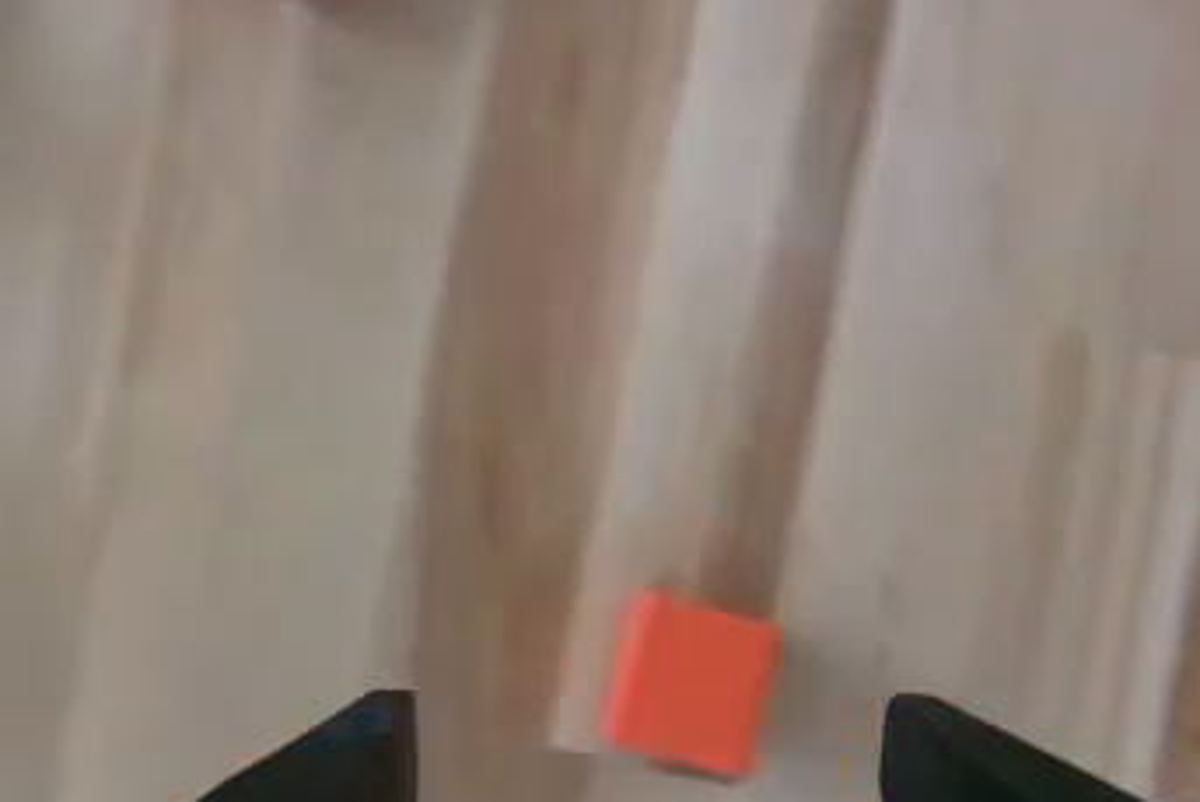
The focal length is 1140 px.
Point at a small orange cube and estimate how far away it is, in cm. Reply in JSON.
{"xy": [694, 663], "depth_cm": 22.5}
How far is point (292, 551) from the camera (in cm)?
25.7
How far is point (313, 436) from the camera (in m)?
0.26
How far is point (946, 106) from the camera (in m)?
0.26
